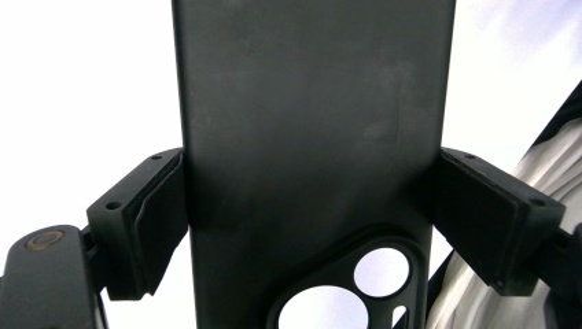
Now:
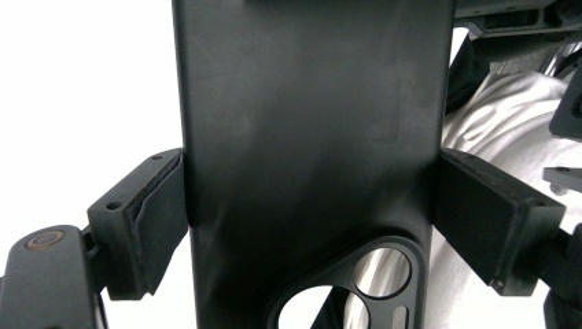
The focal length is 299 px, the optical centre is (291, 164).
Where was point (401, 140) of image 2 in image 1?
moved
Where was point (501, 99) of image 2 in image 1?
out of view
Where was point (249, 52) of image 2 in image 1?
moved
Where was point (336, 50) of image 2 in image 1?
moved
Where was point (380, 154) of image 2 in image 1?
moved
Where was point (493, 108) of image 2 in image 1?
out of view
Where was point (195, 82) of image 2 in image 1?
moved
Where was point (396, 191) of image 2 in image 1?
moved
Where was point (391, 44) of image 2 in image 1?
moved
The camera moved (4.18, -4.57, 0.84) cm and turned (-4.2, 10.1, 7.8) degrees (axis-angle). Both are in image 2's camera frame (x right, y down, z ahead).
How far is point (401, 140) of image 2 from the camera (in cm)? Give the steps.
Match in image 1: it moved, so can't triangulate
Estimated depth ≈ 8.1 cm
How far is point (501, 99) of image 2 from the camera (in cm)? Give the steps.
Match in image 1: out of view, so can't triangulate
Estimated depth ≈ 28.1 cm
